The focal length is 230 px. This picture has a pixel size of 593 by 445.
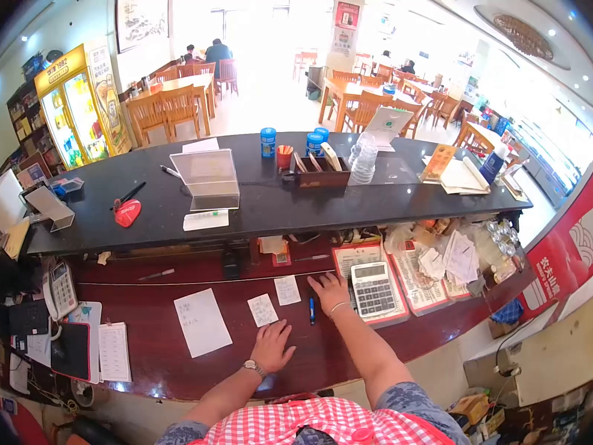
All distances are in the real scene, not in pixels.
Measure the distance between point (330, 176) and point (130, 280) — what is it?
0.75 meters

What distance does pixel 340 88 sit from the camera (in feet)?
8.21

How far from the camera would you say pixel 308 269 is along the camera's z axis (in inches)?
28.04

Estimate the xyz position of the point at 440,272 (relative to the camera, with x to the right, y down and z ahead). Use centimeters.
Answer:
(50.5, 17.1, 67.0)

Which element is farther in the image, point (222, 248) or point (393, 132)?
point (393, 132)

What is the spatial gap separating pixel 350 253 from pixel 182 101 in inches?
100.10

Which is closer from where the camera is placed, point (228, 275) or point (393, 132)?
point (228, 275)

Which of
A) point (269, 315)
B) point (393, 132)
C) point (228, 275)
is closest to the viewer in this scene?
point (269, 315)

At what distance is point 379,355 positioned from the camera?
36.3 centimetres

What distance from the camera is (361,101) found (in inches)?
87.65

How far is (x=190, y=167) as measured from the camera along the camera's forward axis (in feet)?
1.84

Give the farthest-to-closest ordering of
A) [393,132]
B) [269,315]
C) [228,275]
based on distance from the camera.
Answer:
1. [393,132]
2. [228,275]
3. [269,315]

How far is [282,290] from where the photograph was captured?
26.09 inches

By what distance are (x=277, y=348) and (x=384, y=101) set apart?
2.60 meters

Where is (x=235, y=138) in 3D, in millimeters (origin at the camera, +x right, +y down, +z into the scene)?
(-224, -312, 782)

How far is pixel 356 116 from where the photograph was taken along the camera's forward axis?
2571 millimetres

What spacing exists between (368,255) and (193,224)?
56.9 centimetres

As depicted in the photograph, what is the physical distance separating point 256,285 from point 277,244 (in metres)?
0.17

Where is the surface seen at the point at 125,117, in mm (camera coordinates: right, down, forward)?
(-2117, -1319, 2002)

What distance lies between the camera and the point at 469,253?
0.73m

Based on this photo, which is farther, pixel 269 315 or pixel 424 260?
pixel 424 260

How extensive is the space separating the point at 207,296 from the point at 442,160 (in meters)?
0.88

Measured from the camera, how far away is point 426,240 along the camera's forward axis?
812 mm
